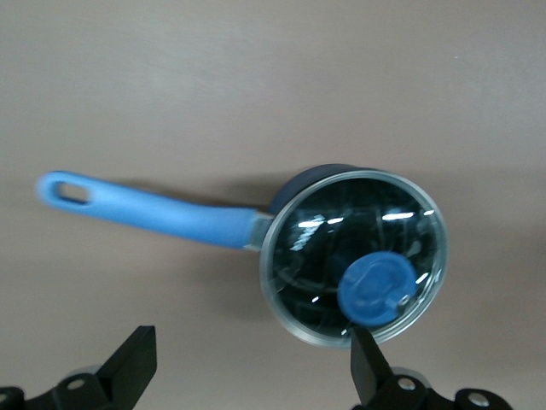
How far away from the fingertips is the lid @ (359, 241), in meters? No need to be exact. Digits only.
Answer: 0.16
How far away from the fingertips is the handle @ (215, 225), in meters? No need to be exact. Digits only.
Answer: 0.13
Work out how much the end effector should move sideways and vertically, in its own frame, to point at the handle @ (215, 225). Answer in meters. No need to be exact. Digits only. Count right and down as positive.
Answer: (-0.04, -0.04)
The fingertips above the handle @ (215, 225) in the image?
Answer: no
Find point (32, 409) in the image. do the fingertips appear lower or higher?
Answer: higher
